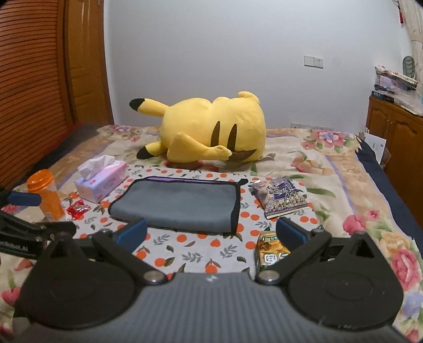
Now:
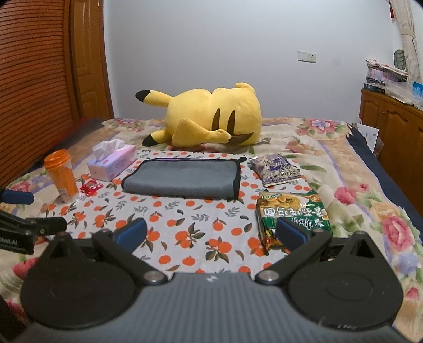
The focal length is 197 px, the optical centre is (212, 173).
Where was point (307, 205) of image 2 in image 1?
hidden
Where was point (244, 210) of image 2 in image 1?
[242, 250]
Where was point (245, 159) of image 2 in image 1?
[246, 181]
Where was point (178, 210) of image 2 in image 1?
[167, 246]
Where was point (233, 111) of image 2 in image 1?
[235, 125]
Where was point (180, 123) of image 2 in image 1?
[175, 138]
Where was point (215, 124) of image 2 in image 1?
[214, 138]
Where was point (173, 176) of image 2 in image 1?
[165, 203]
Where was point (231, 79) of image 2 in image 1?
[233, 85]
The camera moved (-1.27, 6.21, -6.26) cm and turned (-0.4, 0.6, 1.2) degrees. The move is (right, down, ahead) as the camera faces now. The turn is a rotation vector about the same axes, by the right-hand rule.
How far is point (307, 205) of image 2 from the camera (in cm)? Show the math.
Match in image 1: hidden, so can't triangulate
Estimated depth ≈ 35.5 cm
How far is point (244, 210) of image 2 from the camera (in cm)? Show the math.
Match in image 1: (242, 250)
Lens distortion: too large to triangulate
Estimated depth ≈ 41.1 cm
